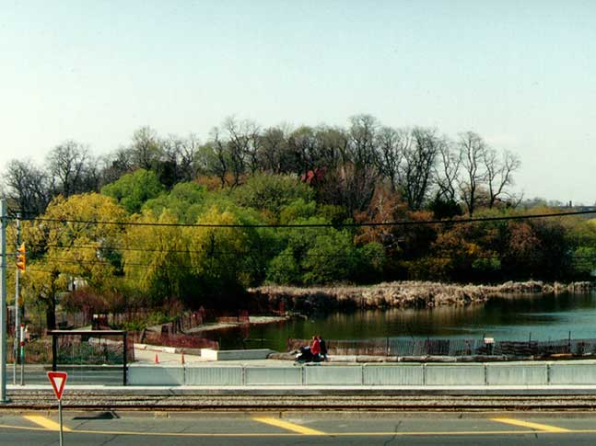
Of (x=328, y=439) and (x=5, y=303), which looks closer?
(x=328, y=439)

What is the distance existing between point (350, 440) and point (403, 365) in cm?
903

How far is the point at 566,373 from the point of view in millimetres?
32928

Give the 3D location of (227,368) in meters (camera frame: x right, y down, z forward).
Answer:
(-2.74, 5.63, 33.78)

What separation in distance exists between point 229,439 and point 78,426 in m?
5.35

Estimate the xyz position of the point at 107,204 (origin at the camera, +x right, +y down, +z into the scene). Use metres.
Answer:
(-15.39, -1.49, 70.35)

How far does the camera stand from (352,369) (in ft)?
110

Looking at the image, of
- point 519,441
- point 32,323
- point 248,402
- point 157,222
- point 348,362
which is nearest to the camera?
point 519,441

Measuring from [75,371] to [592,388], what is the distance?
2069 cm

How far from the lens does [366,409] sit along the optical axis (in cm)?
2858

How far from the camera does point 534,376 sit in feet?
108

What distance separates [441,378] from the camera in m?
33.0

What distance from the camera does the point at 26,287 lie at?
60.5m

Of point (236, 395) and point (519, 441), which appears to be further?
point (236, 395)

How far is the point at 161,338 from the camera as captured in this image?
55.3 meters

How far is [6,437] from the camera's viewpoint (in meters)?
25.6

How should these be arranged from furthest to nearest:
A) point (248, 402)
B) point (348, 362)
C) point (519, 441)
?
point (348, 362), point (248, 402), point (519, 441)

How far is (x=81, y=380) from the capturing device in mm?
35658

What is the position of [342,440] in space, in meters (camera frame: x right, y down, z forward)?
(1.25, 6.13, 24.68)

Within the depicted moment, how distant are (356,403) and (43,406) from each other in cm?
1076

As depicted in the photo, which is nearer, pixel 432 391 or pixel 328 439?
pixel 328 439

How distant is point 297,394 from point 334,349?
19286 millimetres

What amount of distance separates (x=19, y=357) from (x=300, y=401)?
62.5 ft
